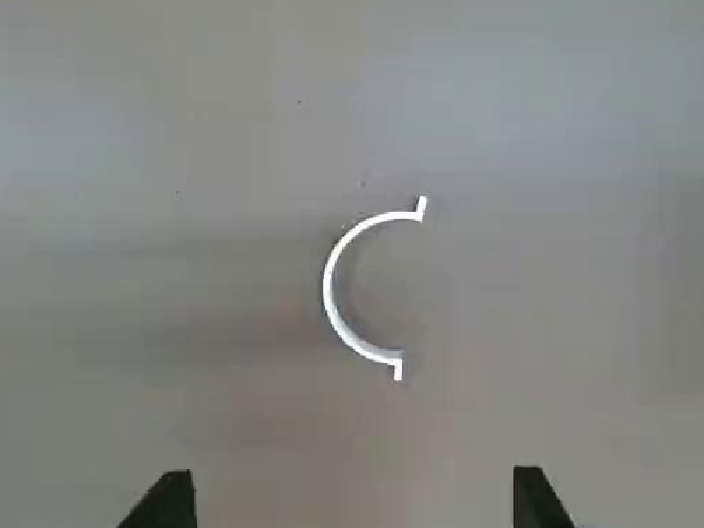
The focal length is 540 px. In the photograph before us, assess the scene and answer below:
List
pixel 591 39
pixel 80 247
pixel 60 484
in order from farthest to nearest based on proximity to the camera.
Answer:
pixel 60 484
pixel 80 247
pixel 591 39

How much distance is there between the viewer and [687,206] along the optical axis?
0.527 meters

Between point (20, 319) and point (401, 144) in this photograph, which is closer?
point (401, 144)

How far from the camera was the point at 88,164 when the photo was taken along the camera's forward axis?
573 millimetres

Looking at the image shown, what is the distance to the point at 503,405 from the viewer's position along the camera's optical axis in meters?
0.579

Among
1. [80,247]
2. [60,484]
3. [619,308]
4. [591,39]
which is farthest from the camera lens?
[60,484]

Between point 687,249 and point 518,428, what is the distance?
260 millimetres

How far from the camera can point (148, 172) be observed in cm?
56.9

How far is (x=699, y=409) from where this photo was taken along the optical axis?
562mm

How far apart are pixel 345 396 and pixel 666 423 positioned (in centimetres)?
35.7

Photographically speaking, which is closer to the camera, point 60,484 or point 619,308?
point 619,308

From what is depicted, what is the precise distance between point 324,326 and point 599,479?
0.357 meters

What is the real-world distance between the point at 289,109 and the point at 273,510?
0.448m

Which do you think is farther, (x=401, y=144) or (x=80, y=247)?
(x=80, y=247)

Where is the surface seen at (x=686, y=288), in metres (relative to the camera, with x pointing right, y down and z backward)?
(0.350, 0.025, -0.541)

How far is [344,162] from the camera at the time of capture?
0.550 metres

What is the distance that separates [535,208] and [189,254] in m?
0.362

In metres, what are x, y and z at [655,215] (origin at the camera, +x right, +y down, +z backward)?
(0.310, -0.049, -0.531)

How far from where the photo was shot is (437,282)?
22.11 inches

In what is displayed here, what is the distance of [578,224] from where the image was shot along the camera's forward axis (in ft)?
1.769

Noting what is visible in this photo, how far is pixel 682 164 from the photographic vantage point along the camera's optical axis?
0.520m

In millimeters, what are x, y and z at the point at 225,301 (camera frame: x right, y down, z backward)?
(-134, 40, -585)

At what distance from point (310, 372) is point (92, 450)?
27.2 centimetres
